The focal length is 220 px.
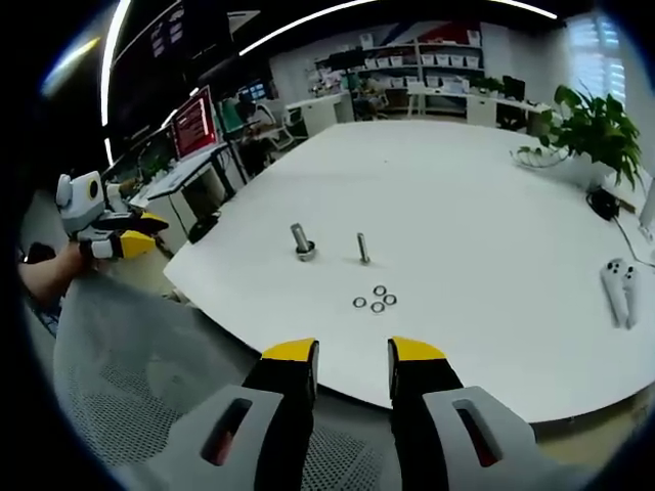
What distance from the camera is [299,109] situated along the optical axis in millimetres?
3139

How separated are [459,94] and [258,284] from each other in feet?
10.207

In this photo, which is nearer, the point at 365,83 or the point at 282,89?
the point at 365,83

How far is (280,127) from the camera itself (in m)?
2.263

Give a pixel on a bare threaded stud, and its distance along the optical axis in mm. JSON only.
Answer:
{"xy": [363, 246], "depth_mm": 322}

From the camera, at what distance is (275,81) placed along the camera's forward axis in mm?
4635

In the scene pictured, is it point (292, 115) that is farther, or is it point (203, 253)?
point (292, 115)

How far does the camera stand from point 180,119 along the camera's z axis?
608 millimetres

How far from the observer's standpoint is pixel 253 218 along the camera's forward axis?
0.539m

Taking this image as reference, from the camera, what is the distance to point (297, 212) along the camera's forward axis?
0.506 m

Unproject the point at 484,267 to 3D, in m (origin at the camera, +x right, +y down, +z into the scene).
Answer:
(0.220, 0.035, 0.286)

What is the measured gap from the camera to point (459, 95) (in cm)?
202.3

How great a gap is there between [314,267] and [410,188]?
0.293 metres

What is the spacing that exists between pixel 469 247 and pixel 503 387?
0.763 feet

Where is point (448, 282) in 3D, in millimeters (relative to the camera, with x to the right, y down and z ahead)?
(152, 55, 285)

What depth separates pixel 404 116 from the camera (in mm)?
3797

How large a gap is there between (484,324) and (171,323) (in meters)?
0.493

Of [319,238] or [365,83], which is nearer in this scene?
[319,238]
